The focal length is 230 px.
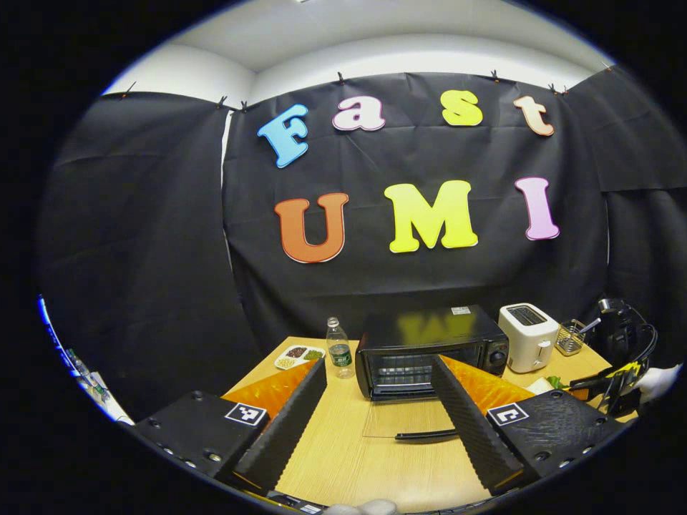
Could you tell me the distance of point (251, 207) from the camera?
858mm

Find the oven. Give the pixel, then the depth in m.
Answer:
(429, 350), 0.366 m

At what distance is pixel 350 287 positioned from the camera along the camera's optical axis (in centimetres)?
81.3

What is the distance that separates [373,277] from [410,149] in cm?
54.5

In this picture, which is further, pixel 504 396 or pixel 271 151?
pixel 271 151

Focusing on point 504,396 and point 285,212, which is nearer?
point 504,396

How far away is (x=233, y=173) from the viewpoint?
85.5cm

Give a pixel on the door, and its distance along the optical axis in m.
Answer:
(408, 422), 0.339 m

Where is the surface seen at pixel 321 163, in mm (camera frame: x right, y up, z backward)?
(-93, 396, -787)

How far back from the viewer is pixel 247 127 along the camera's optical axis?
0.82 metres

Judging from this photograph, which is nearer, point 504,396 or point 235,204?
point 504,396

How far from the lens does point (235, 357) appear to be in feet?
2.67

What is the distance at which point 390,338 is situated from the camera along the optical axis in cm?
43.0

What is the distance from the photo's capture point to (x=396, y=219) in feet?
2.49

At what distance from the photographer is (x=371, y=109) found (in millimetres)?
712

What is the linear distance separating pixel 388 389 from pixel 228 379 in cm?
73.0

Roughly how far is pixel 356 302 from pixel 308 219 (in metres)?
0.39

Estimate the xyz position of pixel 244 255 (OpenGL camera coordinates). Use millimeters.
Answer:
(-411, 10, -880)

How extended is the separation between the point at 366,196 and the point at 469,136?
0.48m
